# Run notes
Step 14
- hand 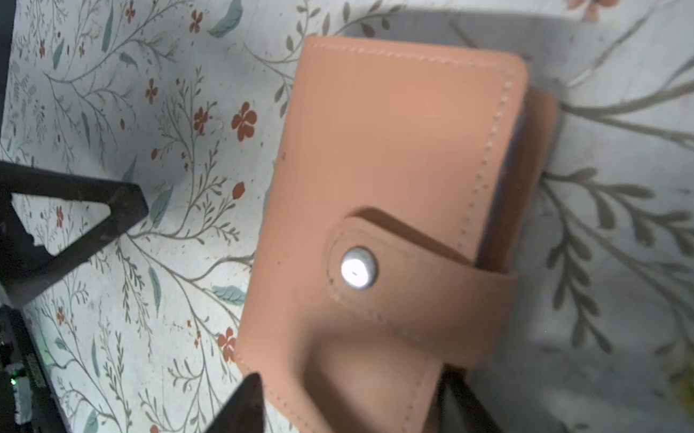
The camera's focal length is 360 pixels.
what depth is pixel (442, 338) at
Approx. 8.1 cm

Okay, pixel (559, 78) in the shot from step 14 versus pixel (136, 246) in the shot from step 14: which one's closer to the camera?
Pixel (559, 78) in the shot from step 14

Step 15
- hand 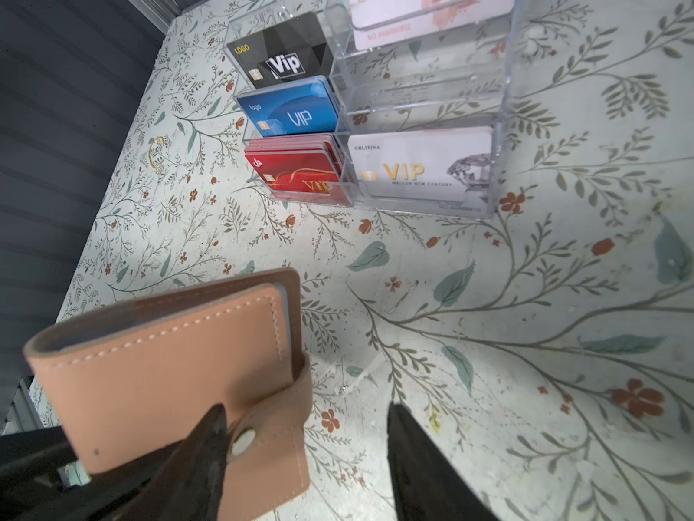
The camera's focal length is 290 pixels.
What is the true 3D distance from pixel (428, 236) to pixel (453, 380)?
Approx. 8.8 cm

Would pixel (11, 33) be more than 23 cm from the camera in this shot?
Yes

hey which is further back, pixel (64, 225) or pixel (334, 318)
Pixel (64, 225)

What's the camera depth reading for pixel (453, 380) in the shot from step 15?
Approx. 18.6 cm

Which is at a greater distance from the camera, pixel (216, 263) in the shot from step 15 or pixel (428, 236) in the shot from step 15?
Pixel (216, 263) in the shot from step 15

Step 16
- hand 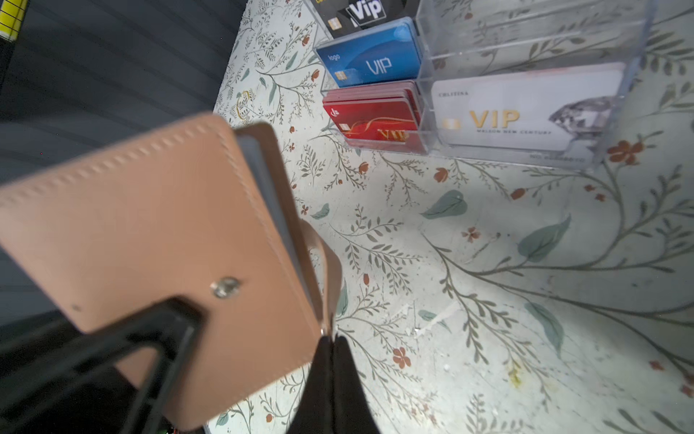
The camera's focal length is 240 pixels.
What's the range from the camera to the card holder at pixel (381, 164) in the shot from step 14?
Approx. 8.9 cm

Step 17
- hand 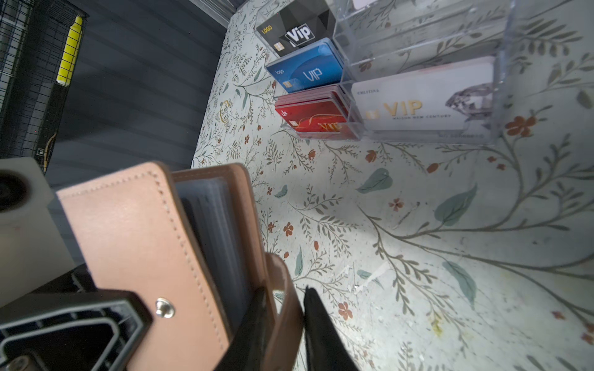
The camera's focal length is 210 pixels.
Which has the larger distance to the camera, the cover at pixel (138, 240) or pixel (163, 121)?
Pixel (163, 121)

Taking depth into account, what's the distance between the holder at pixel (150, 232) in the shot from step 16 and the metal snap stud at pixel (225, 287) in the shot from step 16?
Approx. 2.9 cm

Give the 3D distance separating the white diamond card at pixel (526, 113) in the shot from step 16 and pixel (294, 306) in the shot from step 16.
Approx. 15.8 cm

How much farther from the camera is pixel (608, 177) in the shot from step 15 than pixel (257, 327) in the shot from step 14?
5.9 cm

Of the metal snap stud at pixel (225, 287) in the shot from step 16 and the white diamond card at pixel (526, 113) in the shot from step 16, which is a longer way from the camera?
The white diamond card

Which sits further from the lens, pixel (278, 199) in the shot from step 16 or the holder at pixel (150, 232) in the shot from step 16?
Pixel (278, 199) in the shot from step 16

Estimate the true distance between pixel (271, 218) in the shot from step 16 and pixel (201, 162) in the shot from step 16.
Approx. 2.7 cm

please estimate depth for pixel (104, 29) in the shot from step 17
Approx. 49.1 cm

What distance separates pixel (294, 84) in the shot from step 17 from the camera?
Approx. 23.3 cm

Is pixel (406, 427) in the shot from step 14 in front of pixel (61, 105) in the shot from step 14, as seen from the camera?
Yes

